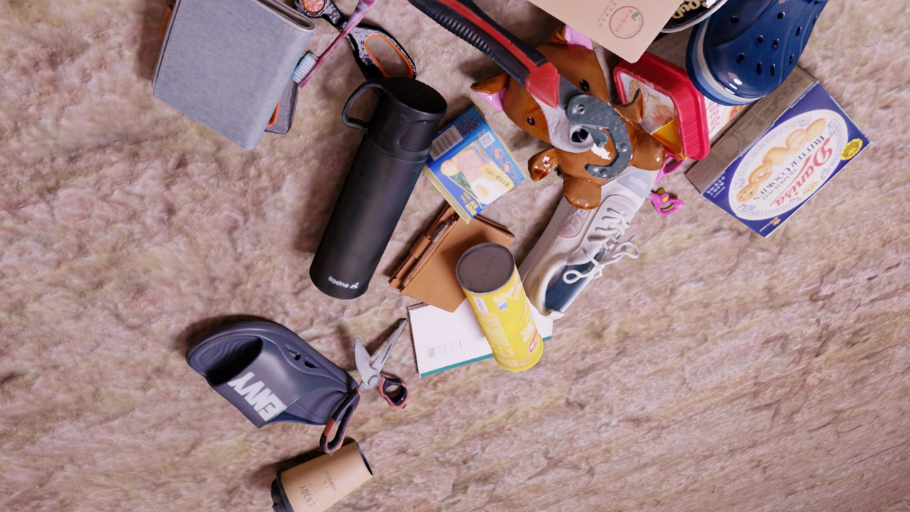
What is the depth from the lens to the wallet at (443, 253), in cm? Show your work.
Edges: (484, 216), (416, 300)
True size parallel to the image plane ≈ 13.1 cm
Apparent size = √((484 - 416)² + (300 - 216)²) = 108 px
Focal length ≈ 650 px
Distance = focal length · true size / apparent size = 650 · 13.1 / 108 = 78.8 cm
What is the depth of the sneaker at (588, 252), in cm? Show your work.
Edges: (522, 280), (657, 173)
True size parallel to the image plane ≈ 20.9 cm
Apparent size = √((657 - 522)² + (280 - 173)²) = 172 px
Distance = focal length · true size / apparent size = 650 · 20.9 / 172 = 79.0 cm
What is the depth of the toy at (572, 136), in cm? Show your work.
Edges: (561, 25), (658, 170)
True size parallel to the image plane ≈ 17.6 cm
Apparent size = √((658 - 561)² + (170 - 25)²) = 174 px
Distance = focal length · true size / apparent size = 650 · 17.6 / 174 = 65.7 cm
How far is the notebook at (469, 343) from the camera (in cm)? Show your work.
Edges: (414, 354), (553, 320)
True size parallel to the image plane ≈ 20.0 cm
Apparent size = √((553 - 414)² + (354 - 320)²) = 143 px
Distance = focal length · true size / apparent size = 650 · 20.0 / 143 = 90.9 cm
